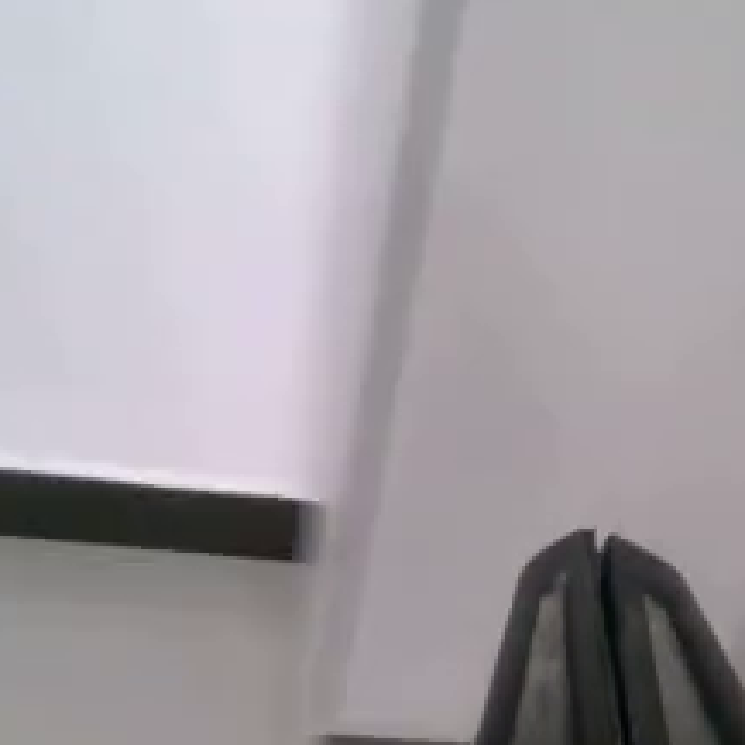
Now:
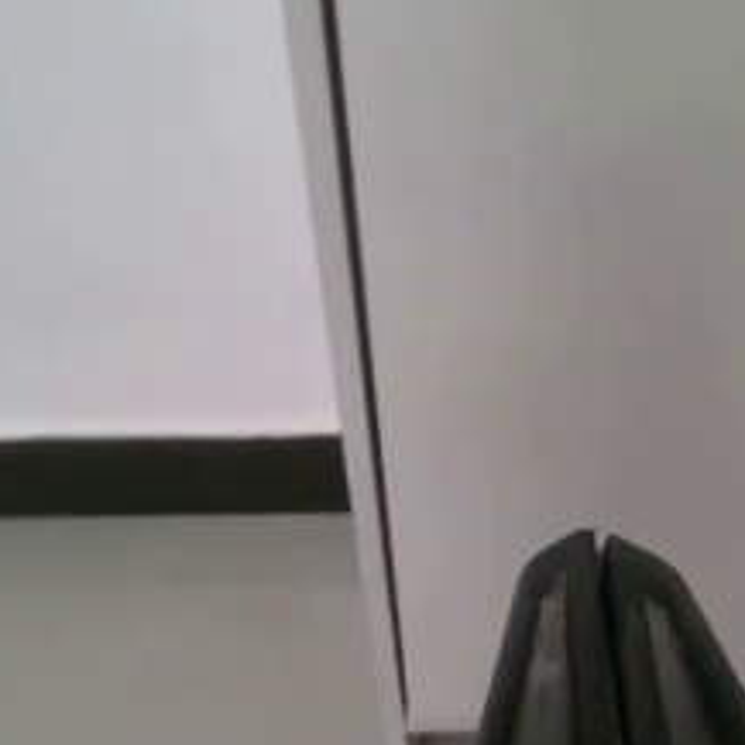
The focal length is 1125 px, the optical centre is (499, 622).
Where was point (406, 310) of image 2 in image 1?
[418, 474]
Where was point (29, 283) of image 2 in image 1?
[50, 358]
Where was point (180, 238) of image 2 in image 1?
[183, 343]
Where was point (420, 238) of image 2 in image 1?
[437, 438]
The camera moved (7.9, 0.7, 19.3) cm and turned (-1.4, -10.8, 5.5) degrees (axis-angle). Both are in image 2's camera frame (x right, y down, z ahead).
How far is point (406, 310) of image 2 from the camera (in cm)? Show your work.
Match in image 1: (418, 474)
Lens distortion: small
Corrected for the turn = (418, 474) rotated by (1.4, 10.8, -5.5) degrees = (615, 444)
Shift in x = 615 - 406 = 209 px
Pixels from centre = 615 - 499 = 116 px
Depth = (focal length × move right - pixels from centre × move ahead) / shift = (1125 × 7.9 - 116 × 19.3) / 209 = (8887.5 - 2238.8) / 209 = 6648.7 / 209 = 31.8 cm
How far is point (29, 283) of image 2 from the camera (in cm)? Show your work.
Match in image 1: (50, 358)
Lens distortion: small
Corrected for the turn = (50, 358) rotated by (1.4, 10.8, -5.5) degrees = (256, 377)
Shift in x = 256 - 29 = 227 px
Pixels from centre = 256 - 499 = -243 px
Depth = (focal length × move right - pixels from centre × move ahead) / shift = (1125 × 7.9 - (-243) × 19.3) / 227 = (8887.5 - (-4689.9)) / 227 = 13577.4 / 227 = 59.8 cm
